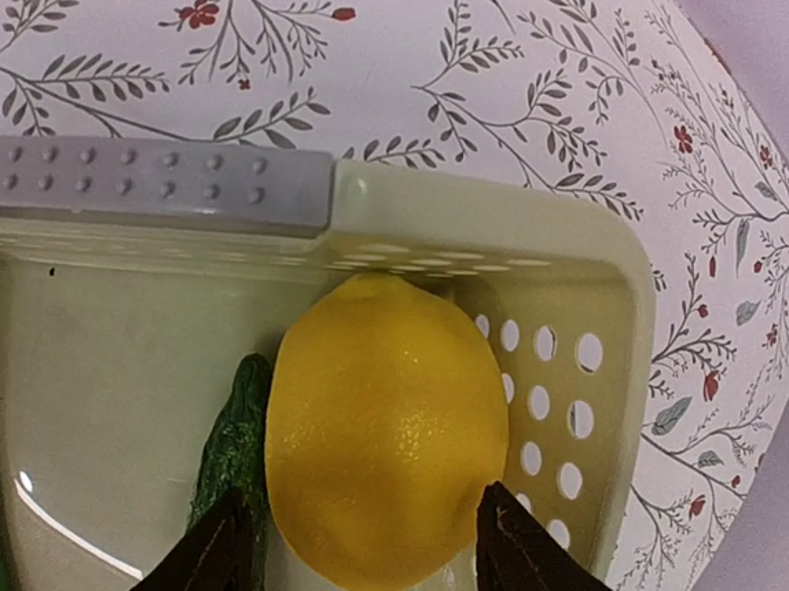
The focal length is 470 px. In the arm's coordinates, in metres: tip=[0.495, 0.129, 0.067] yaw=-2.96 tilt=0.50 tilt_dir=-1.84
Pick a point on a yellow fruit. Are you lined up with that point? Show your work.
Yellow fruit: at (382, 435)
Going straight down, the gripper lands at: (361, 501)
Gap right in the image ≈ 0.005 m
Gap up in the image ≈ 0.016 m
Image right, in the arm's axes = (cos(yaw), sin(yaw)) = (cos(-2.96), sin(-2.96)) = (-0.984, -0.181)
Image up, in the arm's axes = (-sin(yaw), cos(yaw)) = (0.181, -0.984)
Move = gap right * image right + gap up * image up = 0.005 * (-0.984, -0.181) + 0.016 * (0.181, -0.984) = (-0.002, -0.017) m
New position = tip + move = (0.495, 0.129) + (-0.002, -0.017) = (0.493, 0.112) m
Length of the move = sqrt((-0.002)^2 + (-0.017)^2) = 0.017 m
Lined up (within 0.02 m)? 0.017 < 0.02, so yes
